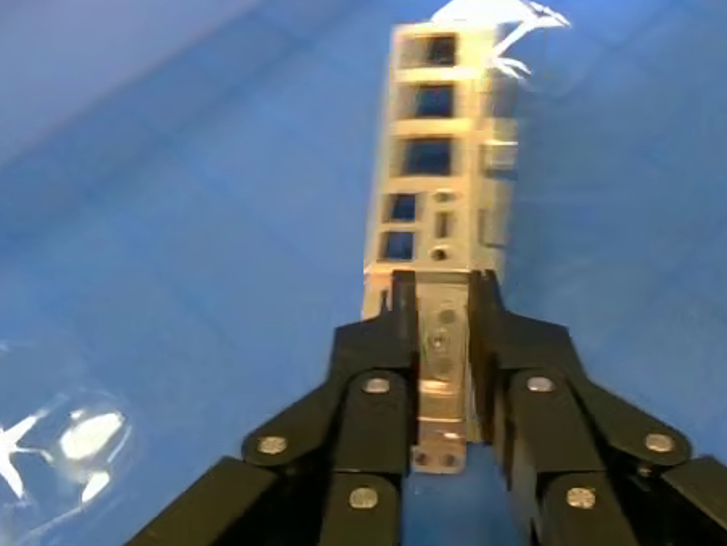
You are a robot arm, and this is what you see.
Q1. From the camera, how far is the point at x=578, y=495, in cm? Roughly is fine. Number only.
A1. 9

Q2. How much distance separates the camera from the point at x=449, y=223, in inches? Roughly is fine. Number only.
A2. 7

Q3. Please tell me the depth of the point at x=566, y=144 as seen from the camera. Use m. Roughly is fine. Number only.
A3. 0.22

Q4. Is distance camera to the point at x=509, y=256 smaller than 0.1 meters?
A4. no

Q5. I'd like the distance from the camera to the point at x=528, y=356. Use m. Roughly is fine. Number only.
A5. 0.13

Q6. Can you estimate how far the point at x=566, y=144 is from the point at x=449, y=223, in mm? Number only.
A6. 63

